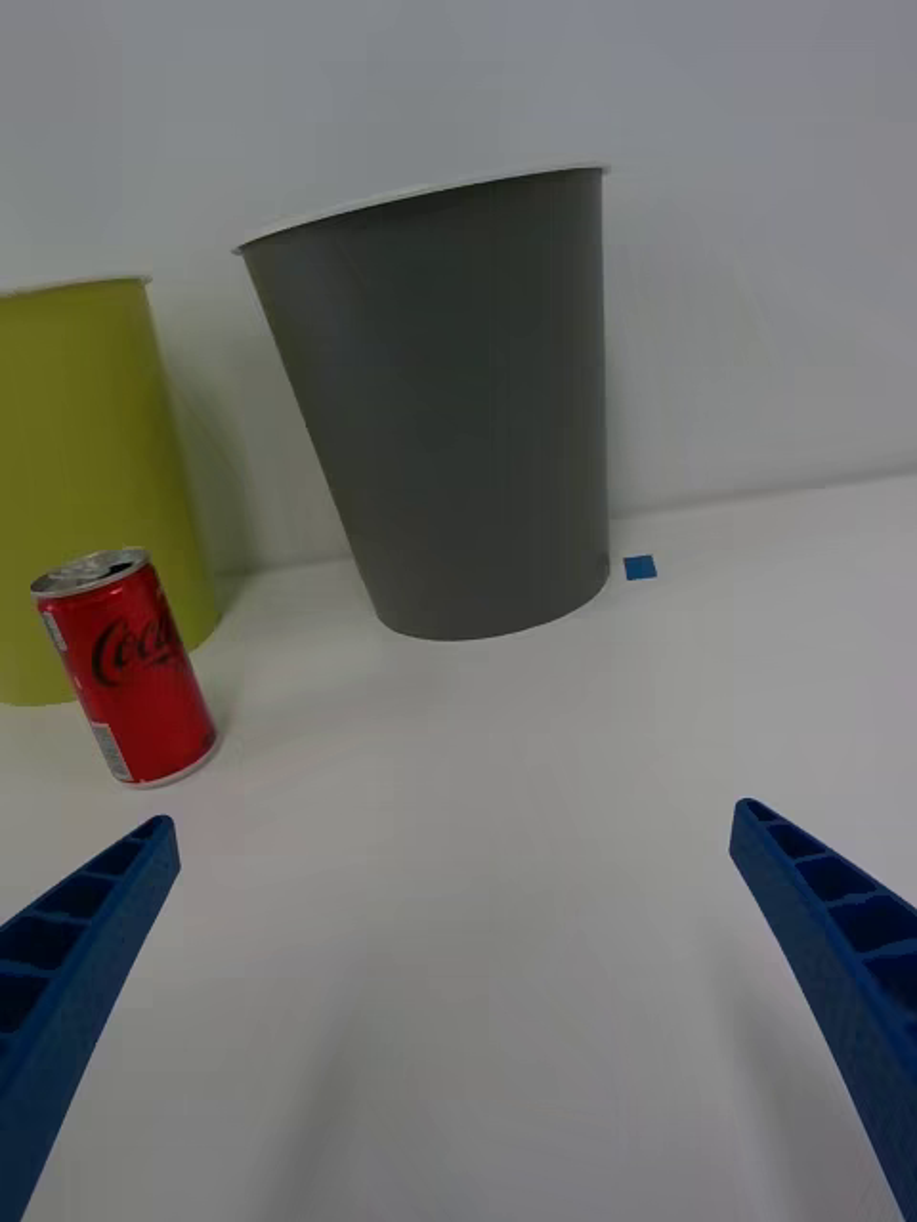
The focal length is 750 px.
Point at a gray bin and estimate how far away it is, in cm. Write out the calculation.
Pixel: (459, 419)
Opposite edges: (416, 192), (488, 637)
Apparent span = √((488 - 416)² + (637 - 192)²) = 451 px
True span ≈ 22.8 cm
Depth = focal length · true span / apparent span = 750 · 22.8 / 451 = 37.9 cm
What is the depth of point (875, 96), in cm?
44.7
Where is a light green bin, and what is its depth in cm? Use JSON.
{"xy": [88, 478], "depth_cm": 41.9}
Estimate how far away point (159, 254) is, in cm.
51.9
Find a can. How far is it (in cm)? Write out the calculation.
Pixel: (125, 669)
Opposite edges: (84, 559), (172, 778)
Apparent span = √((172 - 84)² + (778 - 559)²) = 236 px
True span ≈ 11.1 cm
Depth = focal length · true span / apparent span = 750 · 11.1 / 236 = 35.3 cm
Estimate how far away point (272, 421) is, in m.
0.569
